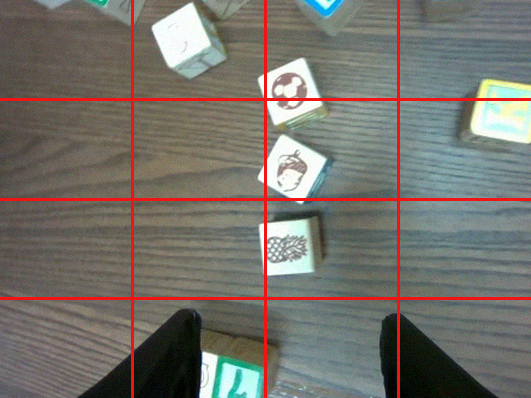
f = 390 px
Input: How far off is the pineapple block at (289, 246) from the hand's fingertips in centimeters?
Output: About 12.5 cm
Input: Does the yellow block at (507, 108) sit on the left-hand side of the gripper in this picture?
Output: No
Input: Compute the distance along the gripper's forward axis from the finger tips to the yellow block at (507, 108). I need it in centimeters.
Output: About 12.5 cm
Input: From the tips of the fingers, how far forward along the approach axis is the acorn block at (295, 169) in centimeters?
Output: About 13.2 cm
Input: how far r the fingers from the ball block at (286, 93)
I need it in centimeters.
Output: About 15.5 cm
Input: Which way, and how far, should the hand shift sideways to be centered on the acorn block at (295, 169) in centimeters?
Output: Left 0.5 cm
